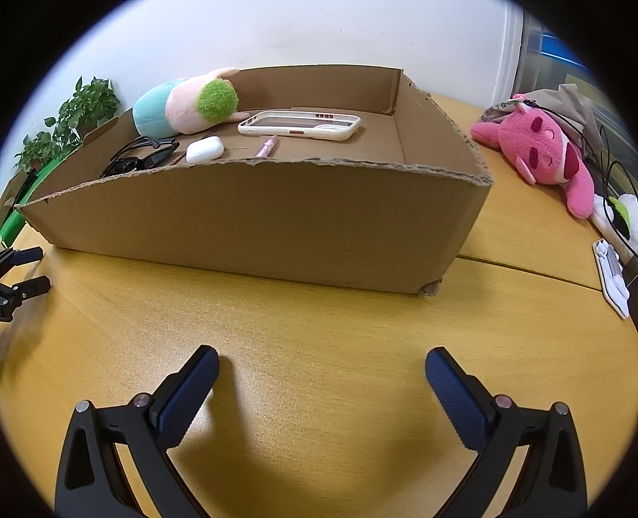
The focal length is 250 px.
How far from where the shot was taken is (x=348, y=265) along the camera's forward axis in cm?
11.8

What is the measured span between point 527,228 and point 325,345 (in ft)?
0.75

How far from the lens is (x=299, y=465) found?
0.272 feet

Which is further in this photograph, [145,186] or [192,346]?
[192,346]

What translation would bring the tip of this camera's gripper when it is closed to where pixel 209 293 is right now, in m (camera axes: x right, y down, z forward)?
(-0.067, -0.025, 0.006)

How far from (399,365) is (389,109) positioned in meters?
0.39

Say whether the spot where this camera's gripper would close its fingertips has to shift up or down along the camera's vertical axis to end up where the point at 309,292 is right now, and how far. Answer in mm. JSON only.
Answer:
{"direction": "up", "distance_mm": 26}

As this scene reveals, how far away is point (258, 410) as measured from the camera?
0.10 metres

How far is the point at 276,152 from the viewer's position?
0.23m

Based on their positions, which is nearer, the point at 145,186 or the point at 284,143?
the point at 145,186

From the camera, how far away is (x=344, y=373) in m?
0.11

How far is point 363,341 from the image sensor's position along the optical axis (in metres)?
0.12

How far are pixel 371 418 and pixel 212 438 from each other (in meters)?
0.07

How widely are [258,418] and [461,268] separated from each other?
0.497ft

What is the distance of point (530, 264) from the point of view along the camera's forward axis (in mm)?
149

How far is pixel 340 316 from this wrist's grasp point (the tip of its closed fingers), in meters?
0.02

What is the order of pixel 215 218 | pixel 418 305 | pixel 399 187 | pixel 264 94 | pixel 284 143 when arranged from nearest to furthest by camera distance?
1. pixel 399 187
2. pixel 215 218
3. pixel 418 305
4. pixel 284 143
5. pixel 264 94

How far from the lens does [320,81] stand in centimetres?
31.7

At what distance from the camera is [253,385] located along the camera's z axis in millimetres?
105

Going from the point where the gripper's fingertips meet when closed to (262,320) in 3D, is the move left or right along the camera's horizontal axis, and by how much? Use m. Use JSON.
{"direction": "left", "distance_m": 0.031}

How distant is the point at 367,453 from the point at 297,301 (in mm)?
86

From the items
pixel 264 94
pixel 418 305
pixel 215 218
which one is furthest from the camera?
pixel 264 94

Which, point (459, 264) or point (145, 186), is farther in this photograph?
point (459, 264)

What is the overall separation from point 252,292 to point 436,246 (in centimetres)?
9.9

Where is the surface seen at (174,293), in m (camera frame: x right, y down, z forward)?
(-0.092, 0.012, 0.135)

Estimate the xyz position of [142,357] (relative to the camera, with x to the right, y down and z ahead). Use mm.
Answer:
(-102, 48, 109)

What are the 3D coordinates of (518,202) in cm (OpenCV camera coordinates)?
(22.8, -8.3, 20.4)
